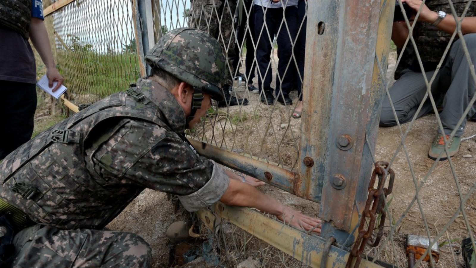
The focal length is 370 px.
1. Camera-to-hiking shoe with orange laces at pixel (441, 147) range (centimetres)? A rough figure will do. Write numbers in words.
One hundred eighty-three centimetres.
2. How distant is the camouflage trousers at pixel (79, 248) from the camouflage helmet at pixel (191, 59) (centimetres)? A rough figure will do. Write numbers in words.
Seventy-seven centimetres.
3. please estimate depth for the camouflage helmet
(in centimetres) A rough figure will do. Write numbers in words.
One hundred twenty-nine centimetres.
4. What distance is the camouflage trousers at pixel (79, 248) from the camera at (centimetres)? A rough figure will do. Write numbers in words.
One hundred thirty-one centimetres.
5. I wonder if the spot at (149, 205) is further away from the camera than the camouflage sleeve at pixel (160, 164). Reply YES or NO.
YES.
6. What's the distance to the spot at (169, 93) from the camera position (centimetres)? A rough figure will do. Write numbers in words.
One hundred thirty centimetres.
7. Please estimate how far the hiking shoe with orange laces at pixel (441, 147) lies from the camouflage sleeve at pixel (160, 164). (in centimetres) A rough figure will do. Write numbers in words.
One hundred forty-one centimetres.
